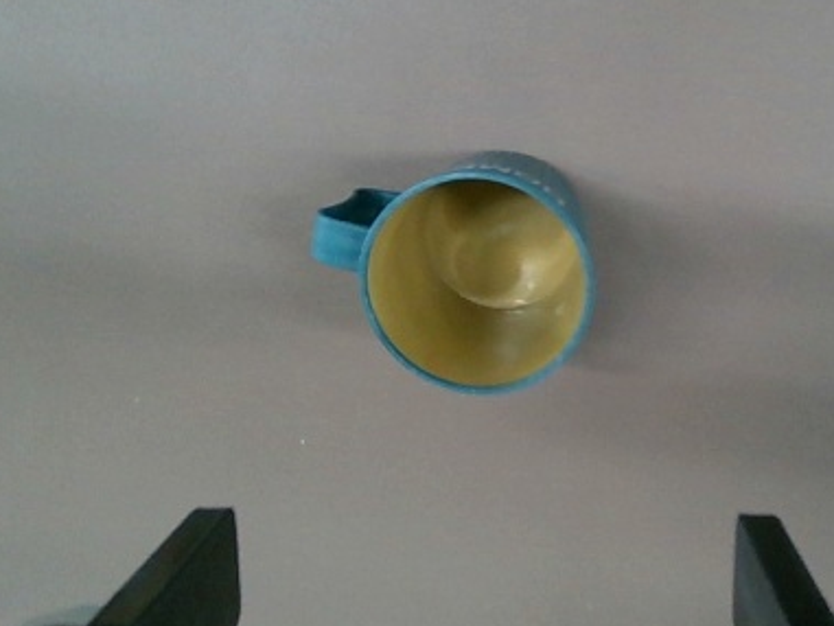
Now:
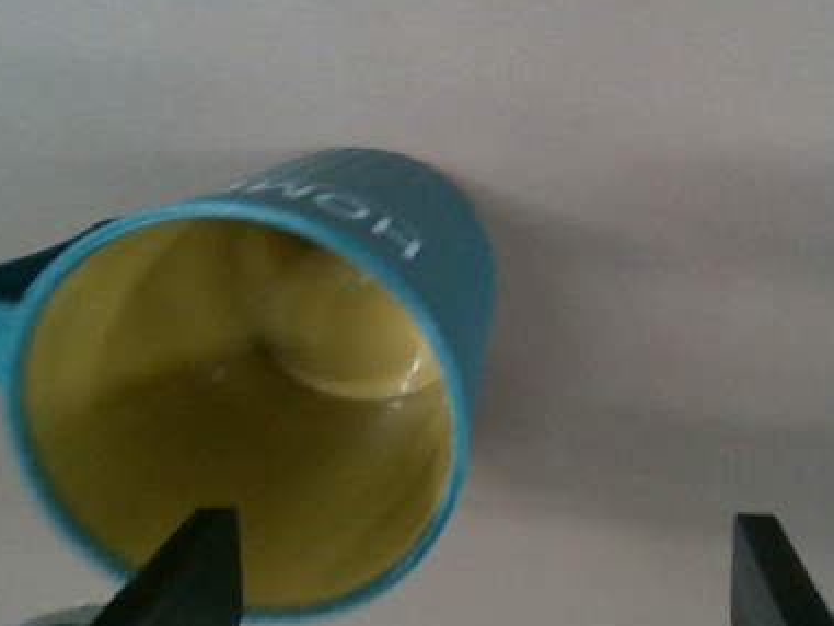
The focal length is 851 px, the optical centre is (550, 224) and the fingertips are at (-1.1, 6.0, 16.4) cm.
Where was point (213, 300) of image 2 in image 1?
[414, 245]
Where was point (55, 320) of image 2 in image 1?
[380, 238]
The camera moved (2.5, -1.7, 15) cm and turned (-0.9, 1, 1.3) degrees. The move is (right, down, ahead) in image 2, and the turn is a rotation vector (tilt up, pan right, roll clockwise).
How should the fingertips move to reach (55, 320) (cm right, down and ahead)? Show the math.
Match in image 1: (380, 238)
Lens distortion: small
Corrected for the turn = (380, 238) rotated by (0.9, -1, -1.3) degrees = (365, 229)
Disparity in x = 365 - 55 = 310 px
Pixels from centre = 365 - 550 = -185 px
Depth = (focal length × move right - pixels from centre × move ahead) / disparity = (851 × 2.5 - (-185) × 15) / 310 = (2127.5 - (-2775)) / 310 = 4902.5 / 310 = 15.8 cm
Right of the camera = (x - centre x) × depth / focal length = (55 - 550) × 15.8 / 851 = -9.2 cm
Down from the camera = (y - centre y) × depth / focal length = (320 - 224) × 15.8 / 851 = 1.8 cm
Offset = (right, down, depth) - fingertips = (-9.2, 1.8, 15.8) - (-1.1, 6.0, 16.4) = (-8.1, -4.2, -0.6) cm
If I closed now, would that point be between the fingertips? no
